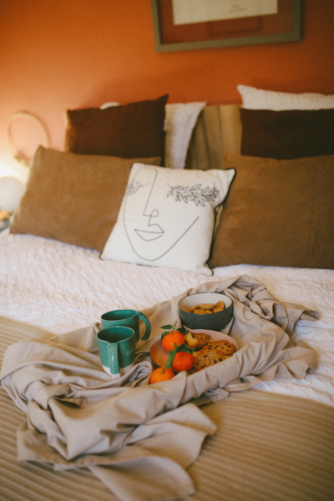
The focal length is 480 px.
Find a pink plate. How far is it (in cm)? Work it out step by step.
Location: (163, 354)
Endpoints: (150, 354), (228, 335)
Span in the image = sqrt((228 - 150)^2 + (354 - 335)^2) = 80 px
True span ≈ 20.2 cm
Depth = focal length * true span / span in the image = 480 * 20.2 / 80 = 121.2 cm
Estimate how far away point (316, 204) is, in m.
1.616
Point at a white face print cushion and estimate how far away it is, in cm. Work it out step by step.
Location: (168, 217)
Endpoints: (103, 258), (233, 169)
Span in the image = sqrt((233 - 103)^2 + (258 - 169)^2) = 158 px
True span ≈ 58.5 cm
Depth = focal length * true span / span in the image = 480 * 58.5 / 158 = 177.7 cm
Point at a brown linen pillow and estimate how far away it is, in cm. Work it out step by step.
Location: (73, 197)
Endpoints: (11, 221), (159, 162)
Span in the image = sqrt((159 - 11)^2 + (221 - 162)^2) = 159 px
True span ≈ 66.7 cm
Depth = focal length * true span / span in the image = 480 * 66.7 / 159 = 201.4 cm
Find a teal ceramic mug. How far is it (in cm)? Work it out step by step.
Location: (127, 321)
Endpoints: (101, 315), (150, 327)
Span in the image = sqrt((150 - 101)^2 + (327 - 315)^2) = 50 px
True span ≈ 12.7 cm
Depth = focal length * true span / span in the image = 480 * 12.7 / 50 = 121.9 cm
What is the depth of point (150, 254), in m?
1.759
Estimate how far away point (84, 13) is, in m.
2.543
